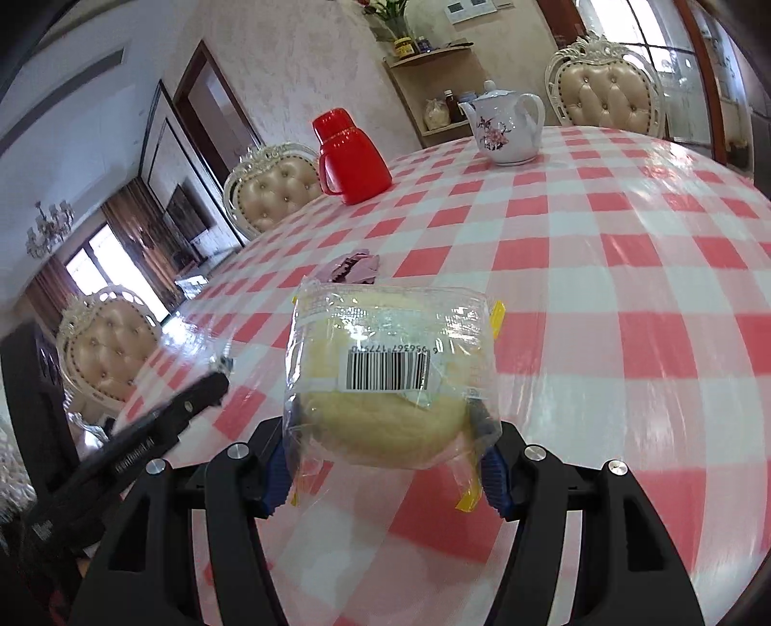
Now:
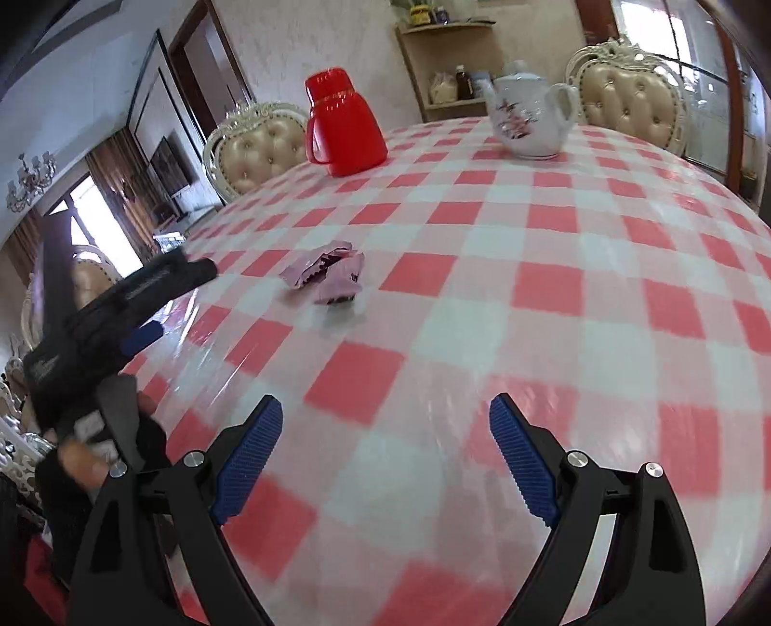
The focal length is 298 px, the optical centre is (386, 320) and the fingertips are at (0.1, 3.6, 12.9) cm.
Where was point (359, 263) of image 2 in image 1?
[376, 262]
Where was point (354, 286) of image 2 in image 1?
[373, 275]
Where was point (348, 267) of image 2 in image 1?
[368, 264]
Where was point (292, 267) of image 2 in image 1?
[322, 271]
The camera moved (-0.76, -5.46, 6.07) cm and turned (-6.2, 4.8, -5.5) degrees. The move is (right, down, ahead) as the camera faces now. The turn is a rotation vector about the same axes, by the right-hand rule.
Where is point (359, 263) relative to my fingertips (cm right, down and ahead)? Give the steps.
In image 1: (376, 262)
Lens distortion: small
Without the rotation = (376, 262) rotated by (6.2, -4.8, 5.5) degrees = (358, 225)
Disparity in y = 225 − 263 = -38 px
Pixels from centre = 225 − 320 = -95 px
Depth = (focal length × move down − pixels from centre × move ahead) / disparity = (298 × (-5.46) − (-95) × 6.07) / (-38) = (-1627.08 − (-576.65)) / (-38) = -1050.43 / (-38) = 27.6 cm
Right of the camera ≈ -2.6 cm
Down from the camera ≈ -5.4 cm
From the fingertips = (right, down, depth) − fingertips = (-2.6, -5.4, 27.6) − (0.1, 3.6, 12.9) = (-2.7, -9.0, 14.7) cm
Between the fingers? no
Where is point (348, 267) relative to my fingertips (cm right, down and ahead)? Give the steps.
In image 1: (368, 264)
Lens distortion: small
Without the rotation = (368, 264) rotated by (6.2, -4.8, 5.5) degrees = (349, 226)
Disparity in y = 226 − 267 = -41 px
Pixels from centre = 226 − 320 = -94 px
Depth = (focal length × move down − pixels from centre × move ahead) / disparity = (298 × (-5.46) − (-94) × 6.07) / (-41) = (-1627.08 − (-570.58)) / (-41) = -1056.5 / (-41) = 25.8 cm
Right of the camera = (x − centre x) × depth / focal length = (348 − 386) × 25.8 / 298 = -3.3 cm
Down from the camera = (y − centre y) × depth / focal length = (267 − 320) × 25.8 / 298 = -4.6 cm
From the fingertips = (right, down, depth) − fingertips = (-3.3, -4.6, 25.8) − (0.1, 3.6, 12.9) = (-3.4, -8.2, 12.9) cm
Between the fingers? no
